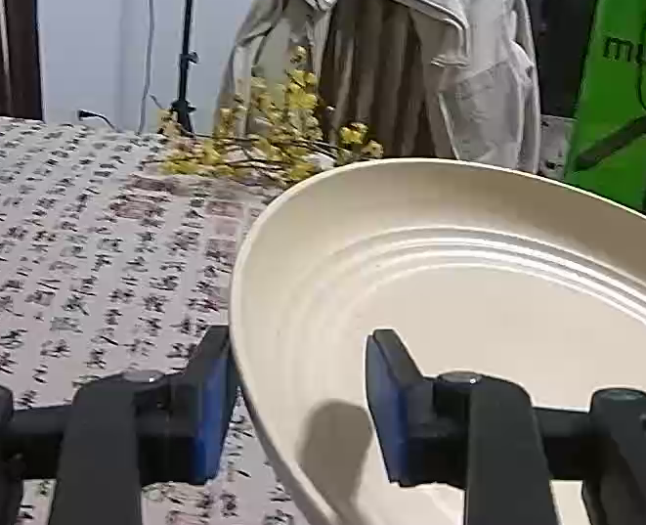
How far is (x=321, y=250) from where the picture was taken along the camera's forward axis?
0.20 m

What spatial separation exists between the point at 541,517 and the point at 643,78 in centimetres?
78.6

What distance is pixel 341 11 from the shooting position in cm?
143.6

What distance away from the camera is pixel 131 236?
2.133ft

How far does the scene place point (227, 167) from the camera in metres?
0.81

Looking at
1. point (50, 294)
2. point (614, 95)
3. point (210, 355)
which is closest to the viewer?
point (210, 355)

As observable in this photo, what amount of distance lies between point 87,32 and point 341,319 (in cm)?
174.6

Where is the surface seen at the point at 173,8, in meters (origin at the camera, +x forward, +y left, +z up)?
(1.885, 0.411, 0.689)

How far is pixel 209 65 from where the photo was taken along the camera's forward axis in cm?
198.7

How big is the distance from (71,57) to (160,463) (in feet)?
5.71

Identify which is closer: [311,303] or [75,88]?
[311,303]

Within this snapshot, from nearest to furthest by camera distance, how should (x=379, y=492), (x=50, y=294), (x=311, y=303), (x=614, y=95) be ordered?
1. (x=379, y=492)
2. (x=311, y=303)
3. (x=50, y=294)
4. (x=614, y=95)

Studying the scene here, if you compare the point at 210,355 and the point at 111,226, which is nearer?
the point at 210,355

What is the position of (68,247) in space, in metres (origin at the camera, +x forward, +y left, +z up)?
(0.609, 0.220, 0.009)

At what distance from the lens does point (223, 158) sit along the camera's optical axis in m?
0.85

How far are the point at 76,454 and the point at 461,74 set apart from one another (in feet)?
4.67

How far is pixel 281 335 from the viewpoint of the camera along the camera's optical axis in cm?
17.0

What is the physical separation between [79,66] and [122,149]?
102.0 cm

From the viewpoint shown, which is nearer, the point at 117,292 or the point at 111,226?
the point at 117,292

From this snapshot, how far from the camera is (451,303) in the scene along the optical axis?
20.7 centimetres

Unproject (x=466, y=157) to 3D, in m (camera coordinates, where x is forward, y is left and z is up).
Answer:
(1.474, -0.296, 0.211)

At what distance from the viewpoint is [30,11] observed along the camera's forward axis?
1.26 m

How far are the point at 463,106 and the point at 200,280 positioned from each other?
38.85 inches
